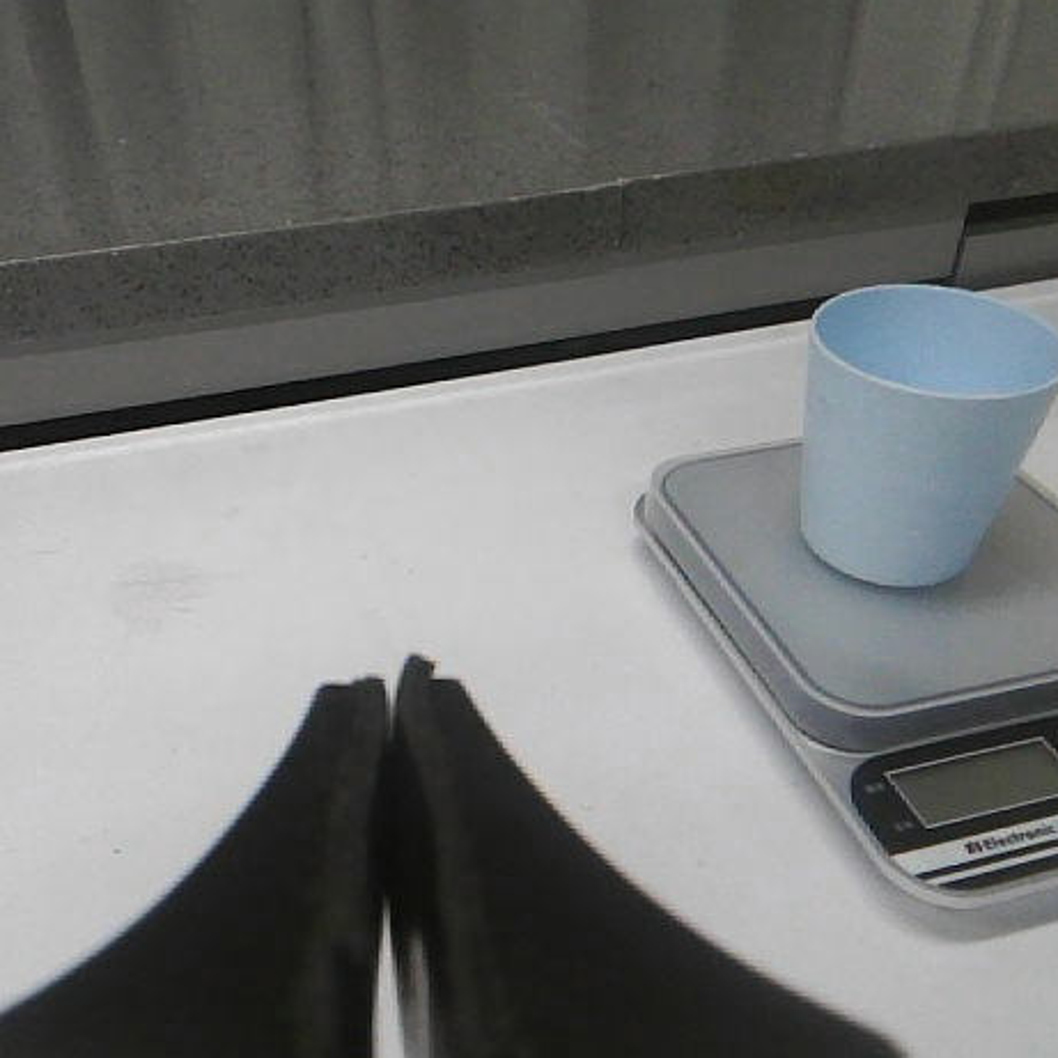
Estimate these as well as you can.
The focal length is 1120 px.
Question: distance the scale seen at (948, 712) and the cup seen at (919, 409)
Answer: 9.4 cm

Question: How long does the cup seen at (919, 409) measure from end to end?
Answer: 10.2 cm

